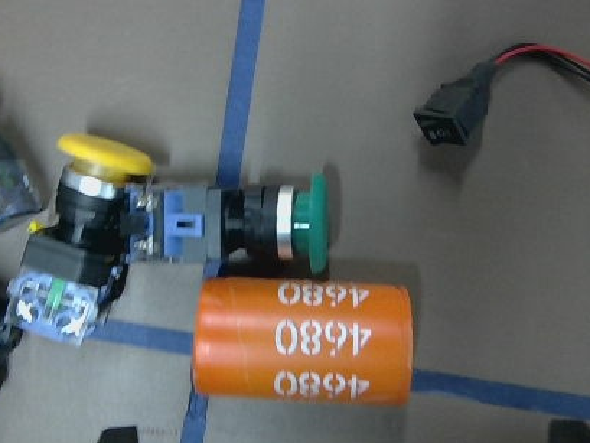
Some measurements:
From the viewpoint of this photo, point [149, 233] is 257 millimetres away.
From the viewpoint of this photo, point [299, 436] is 295 millimetres away.
From the viewpoint of this photo, point [9, 361] is 296 millimetres away.
